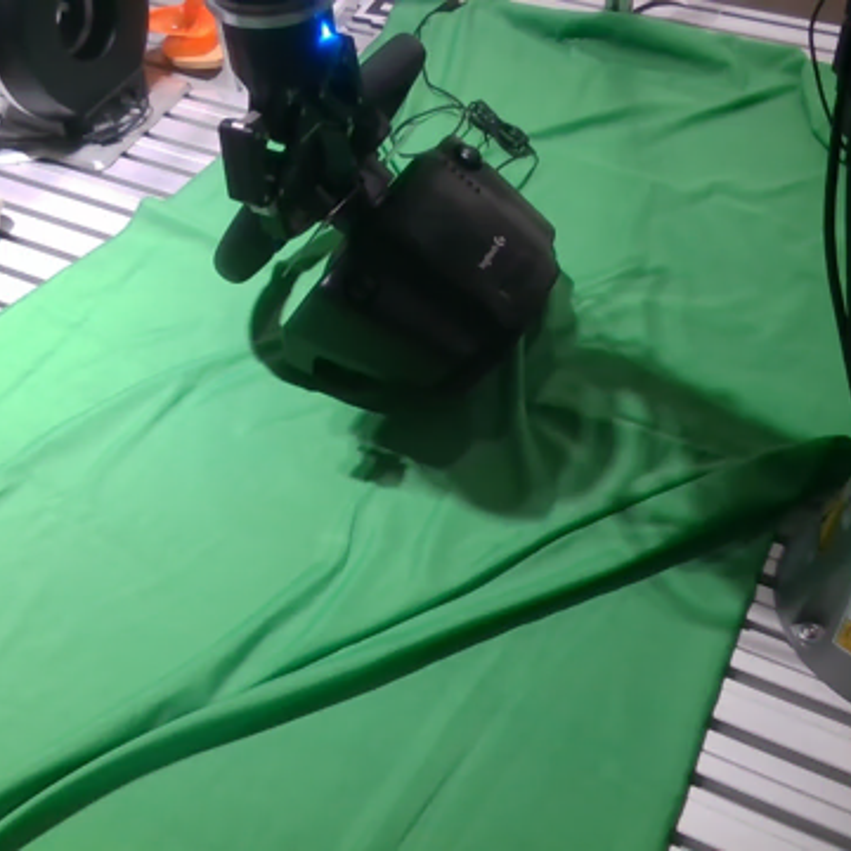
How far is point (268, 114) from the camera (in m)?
0.739
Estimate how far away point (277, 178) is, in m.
0.766
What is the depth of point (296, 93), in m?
0.756
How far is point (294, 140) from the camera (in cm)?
76.1
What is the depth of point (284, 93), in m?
0.743
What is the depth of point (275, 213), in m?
0.787
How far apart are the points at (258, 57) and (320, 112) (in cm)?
8.6
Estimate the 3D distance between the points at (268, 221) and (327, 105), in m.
0.093
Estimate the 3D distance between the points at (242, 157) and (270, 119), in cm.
3.2
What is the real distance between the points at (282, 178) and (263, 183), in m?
0.024
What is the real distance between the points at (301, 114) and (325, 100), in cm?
3.0
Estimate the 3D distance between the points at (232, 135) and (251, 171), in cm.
2.6
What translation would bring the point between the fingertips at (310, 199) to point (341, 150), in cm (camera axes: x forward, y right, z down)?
0.9, 2.3, -4.1
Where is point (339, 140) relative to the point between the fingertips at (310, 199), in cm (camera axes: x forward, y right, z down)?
0.3, 2.1, -4.6
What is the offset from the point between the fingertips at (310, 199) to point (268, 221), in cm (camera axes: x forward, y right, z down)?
-4.7, -2.5, 2.5
